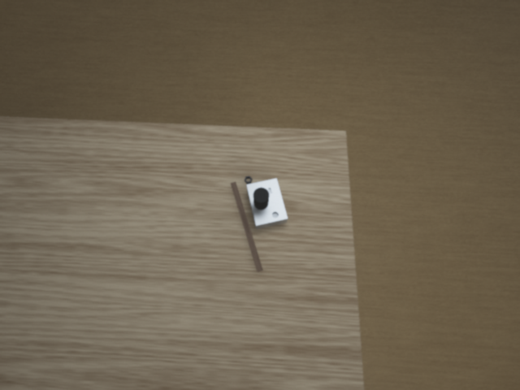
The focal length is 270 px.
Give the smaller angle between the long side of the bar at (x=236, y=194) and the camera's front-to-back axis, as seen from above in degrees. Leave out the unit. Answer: 17
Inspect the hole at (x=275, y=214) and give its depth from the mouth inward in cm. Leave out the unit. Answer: 1.0
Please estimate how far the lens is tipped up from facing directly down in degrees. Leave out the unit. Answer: 20
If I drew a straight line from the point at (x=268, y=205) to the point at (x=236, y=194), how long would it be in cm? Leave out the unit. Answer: 8.4
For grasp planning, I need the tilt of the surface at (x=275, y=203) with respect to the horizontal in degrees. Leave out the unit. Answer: 0
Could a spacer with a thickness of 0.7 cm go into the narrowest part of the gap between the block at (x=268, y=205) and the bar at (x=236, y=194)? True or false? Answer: True.
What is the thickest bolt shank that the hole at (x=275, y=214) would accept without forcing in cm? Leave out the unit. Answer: 1.4
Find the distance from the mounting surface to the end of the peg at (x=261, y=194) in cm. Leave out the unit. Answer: 4.9
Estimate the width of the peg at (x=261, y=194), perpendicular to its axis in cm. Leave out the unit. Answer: 3.2
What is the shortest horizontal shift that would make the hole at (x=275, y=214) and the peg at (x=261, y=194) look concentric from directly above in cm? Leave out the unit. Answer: 4.0
